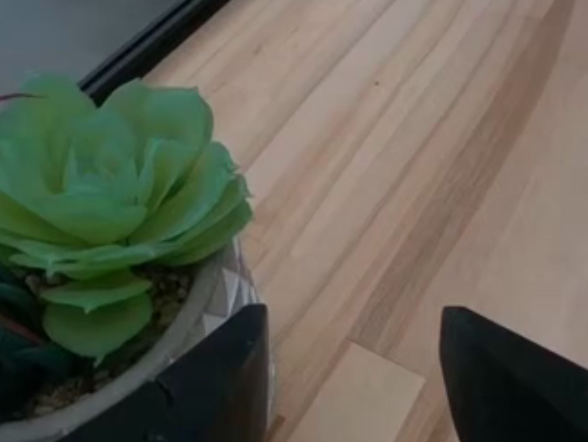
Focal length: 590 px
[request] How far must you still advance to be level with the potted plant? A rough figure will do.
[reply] ~2 inches
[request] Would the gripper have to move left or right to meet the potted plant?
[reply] Left
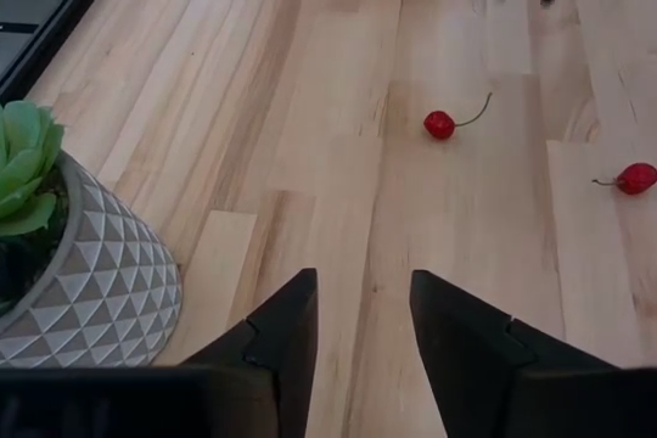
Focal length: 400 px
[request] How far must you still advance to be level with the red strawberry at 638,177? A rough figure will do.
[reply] ~8 inches
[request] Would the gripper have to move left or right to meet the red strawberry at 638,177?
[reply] Right
